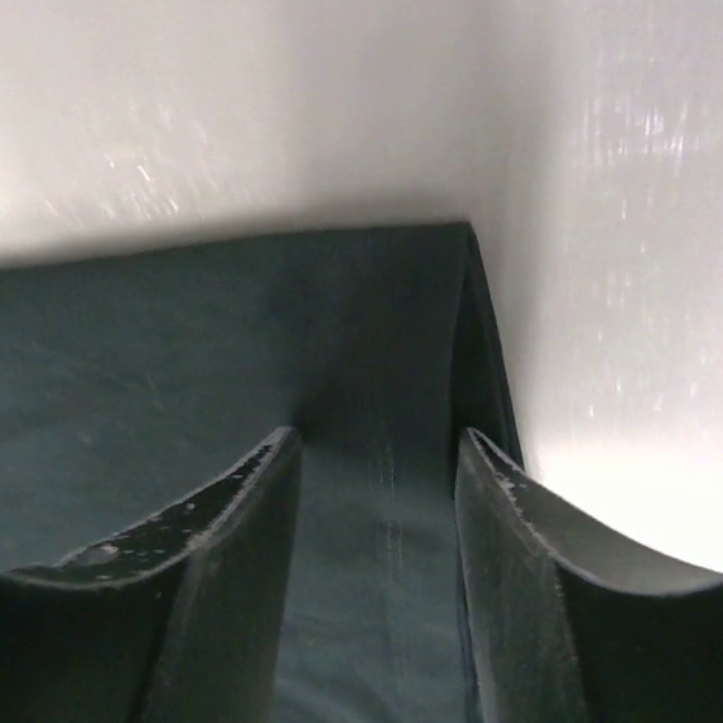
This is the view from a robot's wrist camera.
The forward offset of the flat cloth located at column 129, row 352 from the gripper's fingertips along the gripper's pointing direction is 1.6 centimetres.
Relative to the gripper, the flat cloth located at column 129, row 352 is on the left.
